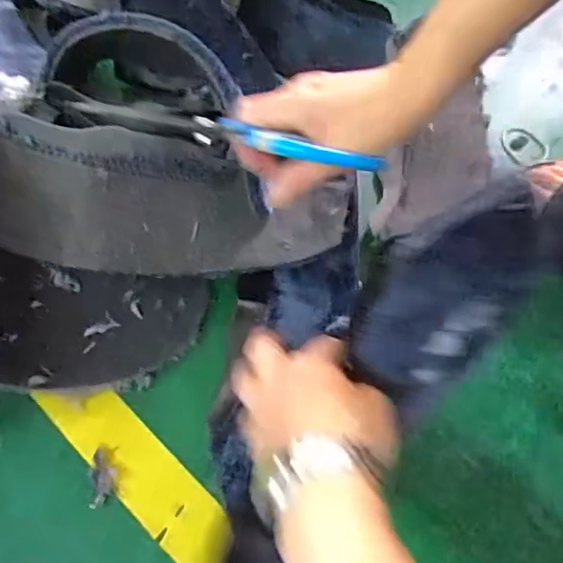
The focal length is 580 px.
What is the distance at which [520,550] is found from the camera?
0.415 meters

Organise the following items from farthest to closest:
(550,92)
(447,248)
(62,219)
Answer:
(550,92) > (447,248) > (62,219)

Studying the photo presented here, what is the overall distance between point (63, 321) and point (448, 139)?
1.269ft

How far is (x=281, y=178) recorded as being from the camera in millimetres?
383

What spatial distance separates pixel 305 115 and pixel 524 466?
11.95 inches

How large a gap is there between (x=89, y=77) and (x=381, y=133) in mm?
357

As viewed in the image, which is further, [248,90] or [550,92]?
[550,92]

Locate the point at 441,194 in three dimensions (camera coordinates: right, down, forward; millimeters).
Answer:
(143, -77, 532)

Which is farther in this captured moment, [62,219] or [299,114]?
[62,219]

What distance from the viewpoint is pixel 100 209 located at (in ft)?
1.353

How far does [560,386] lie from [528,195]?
0.162 m

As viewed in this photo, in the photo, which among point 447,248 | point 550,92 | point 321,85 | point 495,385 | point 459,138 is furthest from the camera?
point 550,92

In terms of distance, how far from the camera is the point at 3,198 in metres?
0.413

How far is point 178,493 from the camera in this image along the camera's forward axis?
1.349 ft

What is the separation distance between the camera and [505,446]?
44.5 centimetres

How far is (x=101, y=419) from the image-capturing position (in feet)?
1.389

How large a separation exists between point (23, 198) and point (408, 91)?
0.892ft

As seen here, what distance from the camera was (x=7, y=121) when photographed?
40.1cm

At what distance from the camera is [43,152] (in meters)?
0.406

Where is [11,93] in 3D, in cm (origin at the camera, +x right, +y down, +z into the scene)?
(-20.4, -14.2, 43.6)

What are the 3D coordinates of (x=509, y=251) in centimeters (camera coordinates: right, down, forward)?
(19.4, -2.5, 50.7)

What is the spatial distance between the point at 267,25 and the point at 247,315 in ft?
0.980
